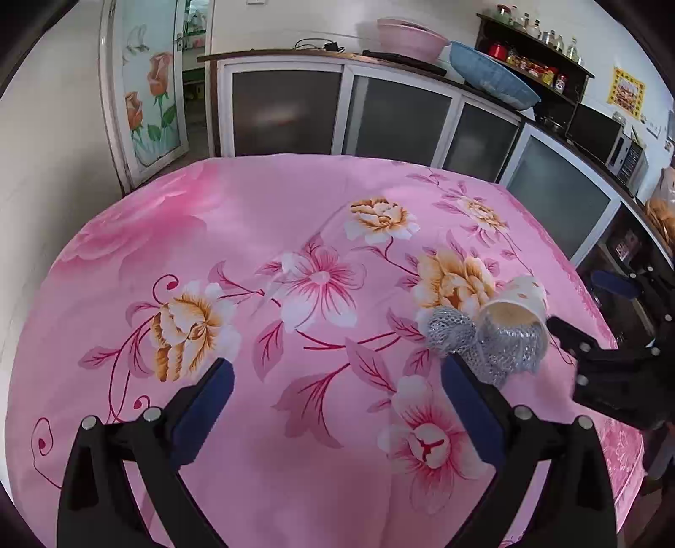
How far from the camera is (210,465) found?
118 millimetres

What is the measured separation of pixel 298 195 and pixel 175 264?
0.167 meters

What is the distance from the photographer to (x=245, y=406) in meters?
0.149

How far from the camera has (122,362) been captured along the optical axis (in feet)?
0.459

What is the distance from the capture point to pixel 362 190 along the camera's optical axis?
1.086 feet

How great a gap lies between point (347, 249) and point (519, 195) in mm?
1308

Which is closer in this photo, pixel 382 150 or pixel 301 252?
pixel 301 252

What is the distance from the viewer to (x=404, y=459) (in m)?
0.141

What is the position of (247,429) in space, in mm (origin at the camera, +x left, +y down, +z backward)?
(57, 90, -139)

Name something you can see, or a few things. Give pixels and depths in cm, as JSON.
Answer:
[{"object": "pink floral tablecloth", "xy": [252, 219], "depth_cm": 26.2}]

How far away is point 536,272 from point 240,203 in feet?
1.360

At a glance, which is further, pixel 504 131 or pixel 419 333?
pixel 504 131

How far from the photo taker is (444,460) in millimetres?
141

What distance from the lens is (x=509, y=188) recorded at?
1.102 metres

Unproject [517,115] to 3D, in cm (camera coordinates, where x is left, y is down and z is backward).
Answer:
(-89.4, -85.3, -84.1)

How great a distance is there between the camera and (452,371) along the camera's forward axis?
101mm

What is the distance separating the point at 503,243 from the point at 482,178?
45.26 inches

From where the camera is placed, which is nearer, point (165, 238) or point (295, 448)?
point (295, 448)
